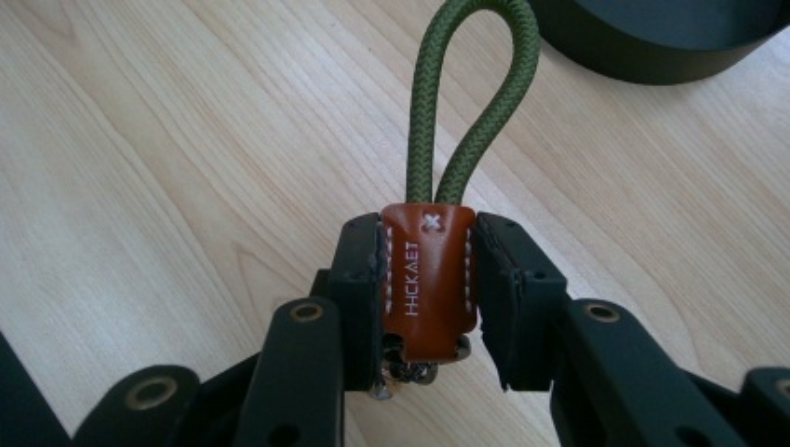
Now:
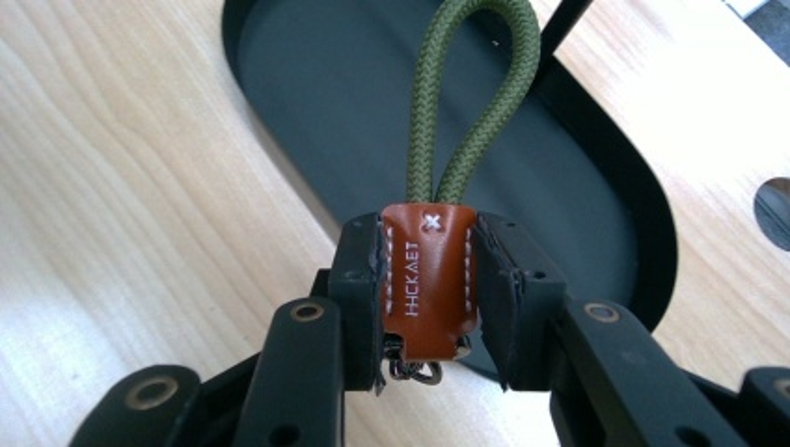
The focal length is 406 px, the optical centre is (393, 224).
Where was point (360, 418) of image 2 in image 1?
hidden
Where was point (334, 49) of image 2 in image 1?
out of view
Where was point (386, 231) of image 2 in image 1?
on the gripper
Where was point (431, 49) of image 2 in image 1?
moved
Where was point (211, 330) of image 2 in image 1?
[334, 44]
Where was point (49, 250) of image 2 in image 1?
out of view
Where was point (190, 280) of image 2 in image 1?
[309, 0]
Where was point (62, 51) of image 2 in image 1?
out of view
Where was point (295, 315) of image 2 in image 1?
on the gripper
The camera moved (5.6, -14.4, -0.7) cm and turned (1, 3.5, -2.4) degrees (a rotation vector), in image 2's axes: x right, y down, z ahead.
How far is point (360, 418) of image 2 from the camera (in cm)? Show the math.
In image 1: hidden, so can't triangulate
Depth by eye ≈ 20.7 cm
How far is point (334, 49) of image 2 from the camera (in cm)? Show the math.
In image 1: out of view, so can't triangulate
Depth by eye ≈ 25.0 cm
